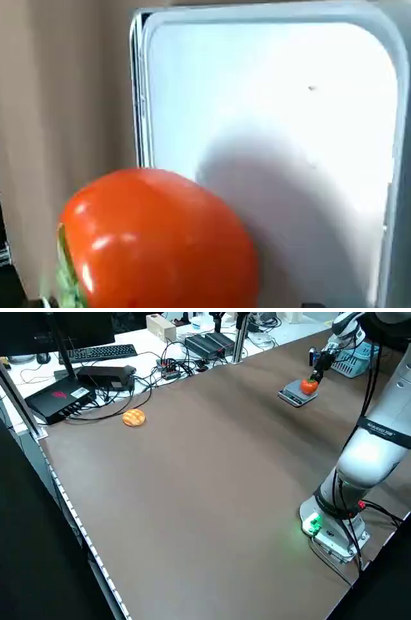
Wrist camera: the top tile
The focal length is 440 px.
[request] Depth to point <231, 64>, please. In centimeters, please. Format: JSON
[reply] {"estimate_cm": 16.4}
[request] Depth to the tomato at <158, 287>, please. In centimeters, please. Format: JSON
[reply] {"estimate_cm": 13.6}
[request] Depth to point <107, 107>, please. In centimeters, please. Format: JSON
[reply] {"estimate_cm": 38.8}
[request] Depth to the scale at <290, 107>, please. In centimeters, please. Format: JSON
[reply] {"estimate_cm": 14.3}
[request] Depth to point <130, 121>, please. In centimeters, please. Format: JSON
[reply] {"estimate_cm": 34.9}
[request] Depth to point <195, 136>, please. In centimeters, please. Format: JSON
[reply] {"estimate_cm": 19.4}
